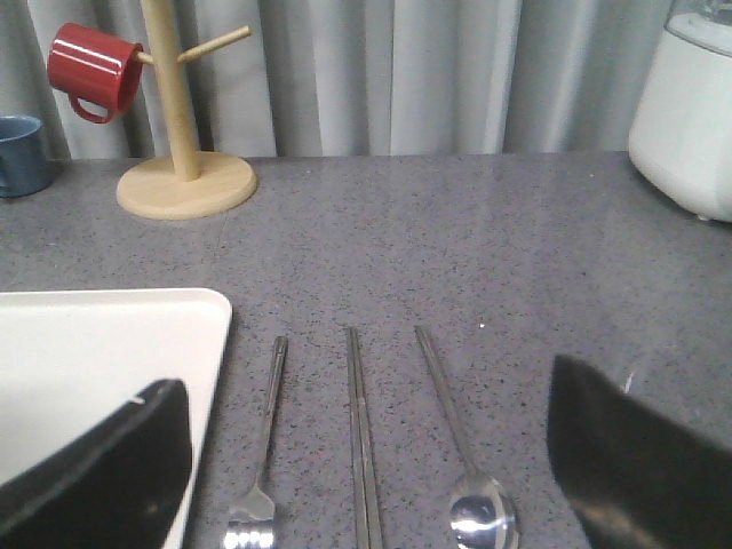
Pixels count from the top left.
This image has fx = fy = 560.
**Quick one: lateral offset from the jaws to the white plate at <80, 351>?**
Best guess: 210 mm to the left.

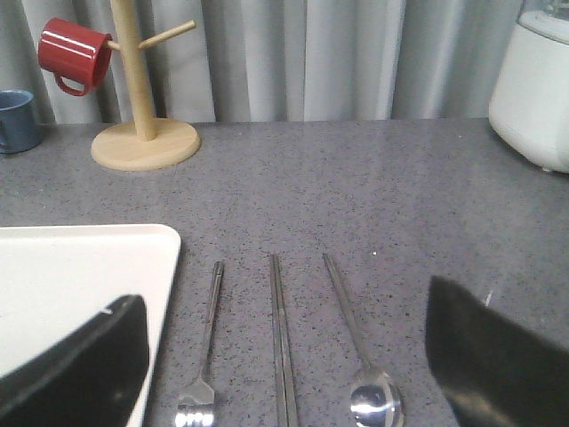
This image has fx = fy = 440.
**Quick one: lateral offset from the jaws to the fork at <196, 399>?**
Best guess: 64 mm to the left.

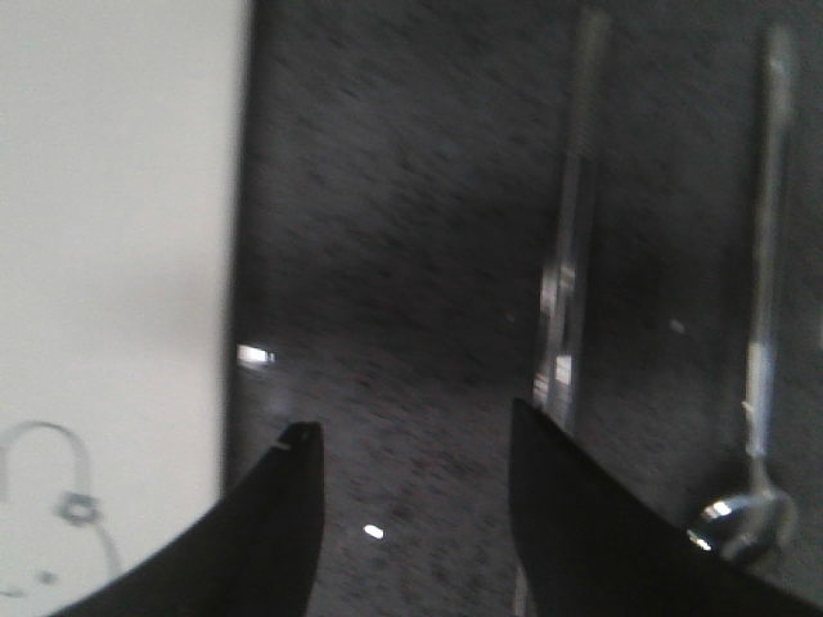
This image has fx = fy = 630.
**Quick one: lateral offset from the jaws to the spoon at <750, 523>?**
Best guess: 107 mm to the right.

